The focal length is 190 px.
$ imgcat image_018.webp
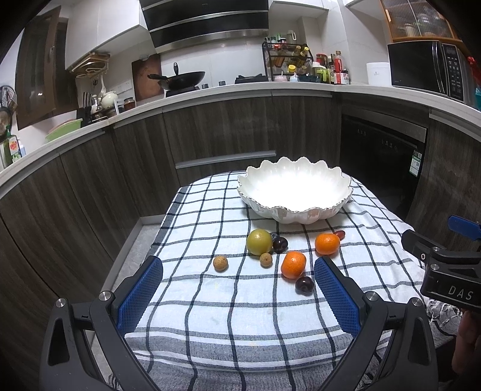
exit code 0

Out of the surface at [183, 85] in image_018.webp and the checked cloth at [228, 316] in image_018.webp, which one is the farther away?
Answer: the surface at [183, 85] in image_018.webp
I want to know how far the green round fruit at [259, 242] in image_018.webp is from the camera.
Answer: ~305 mm
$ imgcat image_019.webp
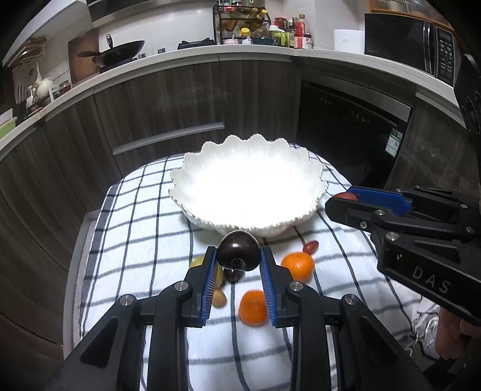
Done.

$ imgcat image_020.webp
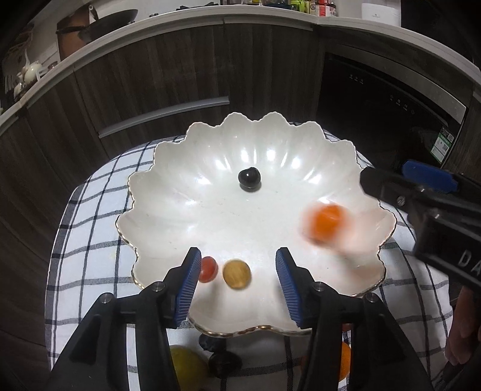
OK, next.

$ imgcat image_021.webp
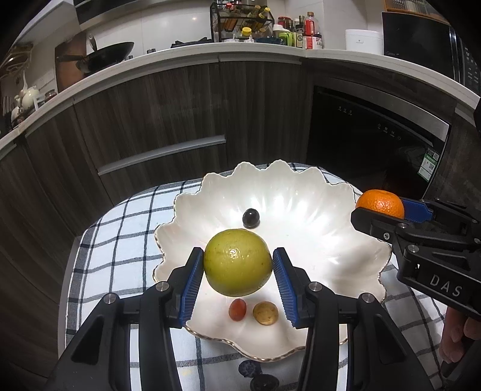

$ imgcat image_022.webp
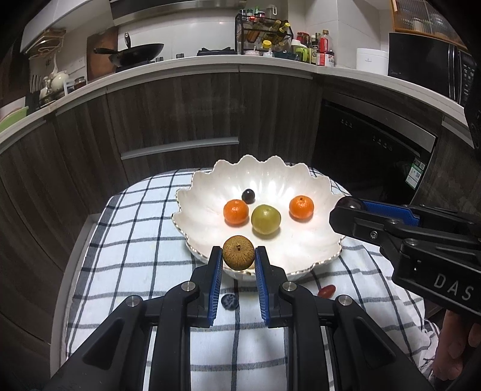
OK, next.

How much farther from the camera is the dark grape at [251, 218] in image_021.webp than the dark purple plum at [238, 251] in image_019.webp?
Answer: 162 mm
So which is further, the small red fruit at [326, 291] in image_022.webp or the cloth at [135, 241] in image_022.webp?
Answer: the cloth
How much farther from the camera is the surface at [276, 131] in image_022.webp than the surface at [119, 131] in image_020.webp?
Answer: 227 mm
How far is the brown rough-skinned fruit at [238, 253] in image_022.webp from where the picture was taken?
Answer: ~110 mm
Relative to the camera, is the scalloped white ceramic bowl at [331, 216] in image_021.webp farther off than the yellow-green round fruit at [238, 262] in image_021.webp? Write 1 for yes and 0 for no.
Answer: 1
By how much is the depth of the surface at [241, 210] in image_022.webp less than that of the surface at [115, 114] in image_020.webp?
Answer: 244 mm
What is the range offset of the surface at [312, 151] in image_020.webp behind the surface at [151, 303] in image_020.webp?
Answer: ~178 mm
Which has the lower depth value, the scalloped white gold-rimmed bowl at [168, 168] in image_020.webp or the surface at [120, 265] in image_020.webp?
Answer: the surface at [120, 265] in image_020.webp
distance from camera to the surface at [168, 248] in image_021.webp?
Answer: ~203 mm
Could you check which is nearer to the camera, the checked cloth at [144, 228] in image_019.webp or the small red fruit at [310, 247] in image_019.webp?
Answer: the small red fruit
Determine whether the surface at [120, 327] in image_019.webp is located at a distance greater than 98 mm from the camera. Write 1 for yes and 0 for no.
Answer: 0
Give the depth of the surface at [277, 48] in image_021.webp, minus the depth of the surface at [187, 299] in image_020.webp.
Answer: 425 mm
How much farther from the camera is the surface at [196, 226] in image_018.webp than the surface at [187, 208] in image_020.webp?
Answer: 193 mm
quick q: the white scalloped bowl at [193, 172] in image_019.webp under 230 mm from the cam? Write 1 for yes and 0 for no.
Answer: 0
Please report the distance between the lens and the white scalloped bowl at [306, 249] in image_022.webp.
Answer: ~272 mm
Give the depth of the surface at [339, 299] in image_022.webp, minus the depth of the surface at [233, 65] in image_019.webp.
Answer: -586 mm
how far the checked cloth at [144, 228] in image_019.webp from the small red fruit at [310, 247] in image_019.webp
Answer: ~288 mm
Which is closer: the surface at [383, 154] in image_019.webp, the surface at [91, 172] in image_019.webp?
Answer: the surface at [383, 154] in image_019.webp
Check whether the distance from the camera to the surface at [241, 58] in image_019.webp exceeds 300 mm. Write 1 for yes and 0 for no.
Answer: 1
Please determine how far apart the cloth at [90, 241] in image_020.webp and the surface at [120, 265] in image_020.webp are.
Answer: ~76 mm
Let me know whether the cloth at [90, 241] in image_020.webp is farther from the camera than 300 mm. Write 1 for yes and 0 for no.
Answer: 0
